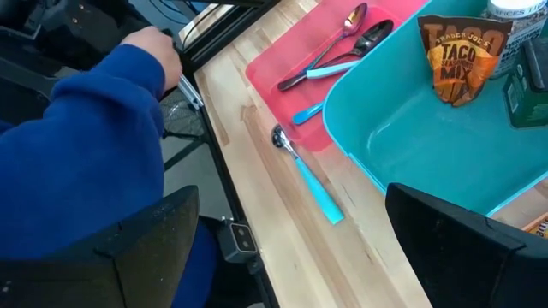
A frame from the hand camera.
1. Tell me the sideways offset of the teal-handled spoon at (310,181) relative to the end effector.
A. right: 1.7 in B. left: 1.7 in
A
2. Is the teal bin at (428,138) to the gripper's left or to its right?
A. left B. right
B
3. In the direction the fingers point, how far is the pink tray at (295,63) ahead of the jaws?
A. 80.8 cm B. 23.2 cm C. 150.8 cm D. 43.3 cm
D
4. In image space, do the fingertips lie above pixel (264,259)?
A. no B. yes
B
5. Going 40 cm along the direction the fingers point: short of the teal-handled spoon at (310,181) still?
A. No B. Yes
A
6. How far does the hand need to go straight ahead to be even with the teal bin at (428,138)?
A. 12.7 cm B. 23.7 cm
B
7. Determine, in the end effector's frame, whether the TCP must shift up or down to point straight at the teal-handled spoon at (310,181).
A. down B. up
A
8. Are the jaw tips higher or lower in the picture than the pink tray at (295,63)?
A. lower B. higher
A
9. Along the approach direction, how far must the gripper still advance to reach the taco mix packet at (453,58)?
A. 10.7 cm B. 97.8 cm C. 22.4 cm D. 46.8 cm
C
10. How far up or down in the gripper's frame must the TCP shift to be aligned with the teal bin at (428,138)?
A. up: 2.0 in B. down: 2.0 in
B
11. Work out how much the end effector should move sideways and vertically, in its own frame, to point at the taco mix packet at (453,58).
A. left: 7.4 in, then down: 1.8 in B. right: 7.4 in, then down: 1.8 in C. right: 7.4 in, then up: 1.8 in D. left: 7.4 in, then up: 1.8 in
C
